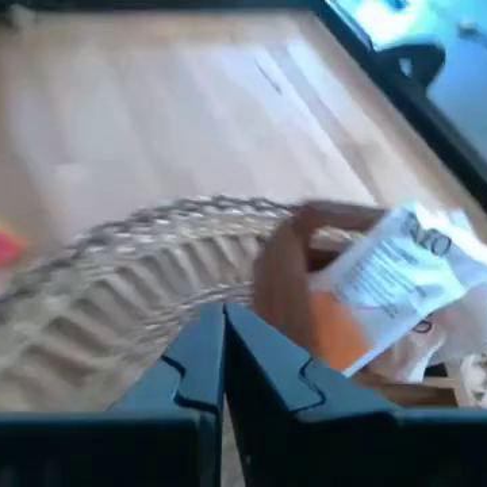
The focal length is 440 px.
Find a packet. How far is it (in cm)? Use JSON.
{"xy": [417, 263], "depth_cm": 19.3}
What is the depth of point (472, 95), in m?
2.22
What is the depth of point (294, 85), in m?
0.39
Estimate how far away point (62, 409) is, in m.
0.20
